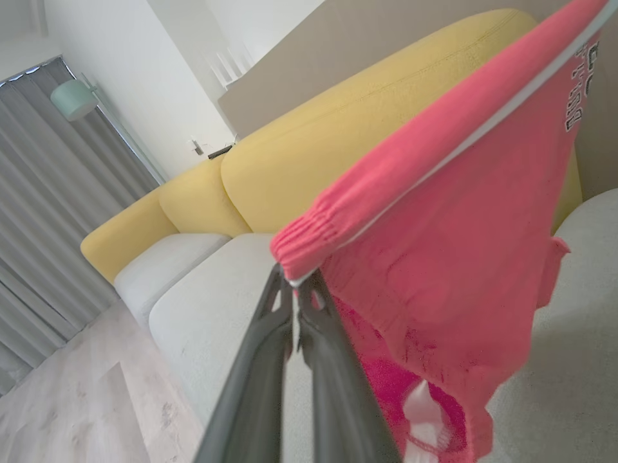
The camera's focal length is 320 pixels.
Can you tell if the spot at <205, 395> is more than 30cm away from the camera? yes
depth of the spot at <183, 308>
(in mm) 974mm
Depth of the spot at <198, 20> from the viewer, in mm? 1493mm
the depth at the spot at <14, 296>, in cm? 236.2cm
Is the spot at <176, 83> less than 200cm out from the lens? yes
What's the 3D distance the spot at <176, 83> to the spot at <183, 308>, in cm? 126.1cm
